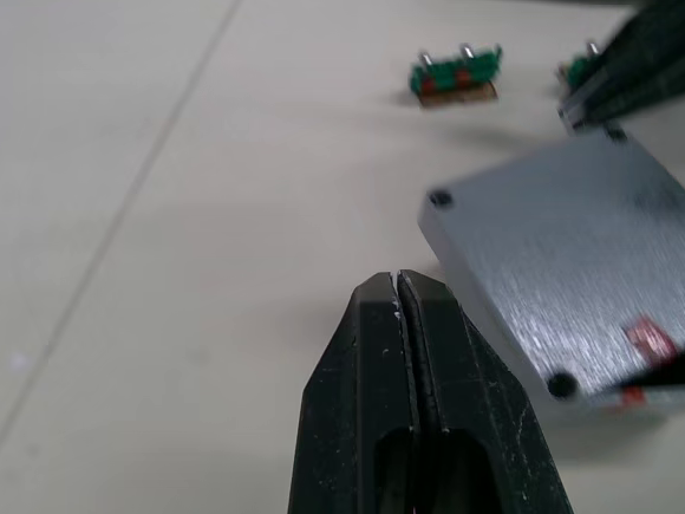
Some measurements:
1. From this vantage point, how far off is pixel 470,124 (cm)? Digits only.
23.6
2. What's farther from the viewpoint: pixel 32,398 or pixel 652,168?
pixel 32,398
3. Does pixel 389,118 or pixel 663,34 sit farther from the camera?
pixel 389,118
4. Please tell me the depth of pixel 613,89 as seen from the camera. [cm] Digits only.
15.5
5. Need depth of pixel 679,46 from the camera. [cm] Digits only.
13.7
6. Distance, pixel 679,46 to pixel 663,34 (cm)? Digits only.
0.6
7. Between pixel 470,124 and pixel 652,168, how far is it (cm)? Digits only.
10.5
